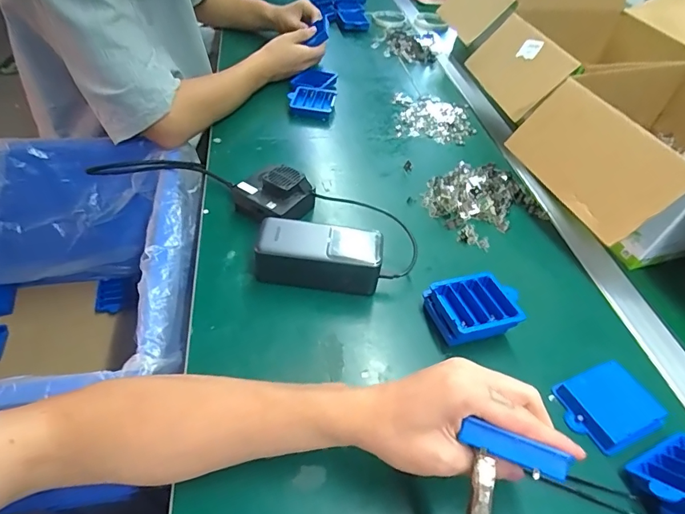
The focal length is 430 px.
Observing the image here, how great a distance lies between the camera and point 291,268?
43.7cm

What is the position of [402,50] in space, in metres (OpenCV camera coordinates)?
(0.119, -0.413, 0.864)

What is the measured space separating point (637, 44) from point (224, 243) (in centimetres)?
76.4

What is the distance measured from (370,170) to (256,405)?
0.400 m

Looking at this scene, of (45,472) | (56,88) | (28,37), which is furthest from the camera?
(56,88)

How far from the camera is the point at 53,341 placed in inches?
27.61

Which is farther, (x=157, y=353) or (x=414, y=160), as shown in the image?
(x=414, y=160)

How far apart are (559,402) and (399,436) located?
7.67 inches

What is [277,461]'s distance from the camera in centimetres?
33.1

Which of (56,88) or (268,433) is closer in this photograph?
(268,433)

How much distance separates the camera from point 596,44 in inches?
29.72

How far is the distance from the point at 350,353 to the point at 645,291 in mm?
350

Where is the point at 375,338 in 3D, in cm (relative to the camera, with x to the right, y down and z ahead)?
(3.2, 8.1, 42.6)

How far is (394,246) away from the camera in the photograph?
0.516 m

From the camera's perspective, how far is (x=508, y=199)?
573 millimetres

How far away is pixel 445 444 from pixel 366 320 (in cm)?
17.9

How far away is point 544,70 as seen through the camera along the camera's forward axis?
0.616m

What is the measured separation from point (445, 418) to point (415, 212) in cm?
32.5

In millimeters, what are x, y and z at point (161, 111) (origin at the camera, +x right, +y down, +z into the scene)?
(-236, -189, 544)

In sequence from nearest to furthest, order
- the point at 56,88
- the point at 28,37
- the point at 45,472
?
the point at 45,472
the point at 28,37
the point at 56,88

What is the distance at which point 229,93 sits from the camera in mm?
649

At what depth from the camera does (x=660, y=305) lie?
19.28 inches

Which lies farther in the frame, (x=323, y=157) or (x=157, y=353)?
(x=323, y=157)
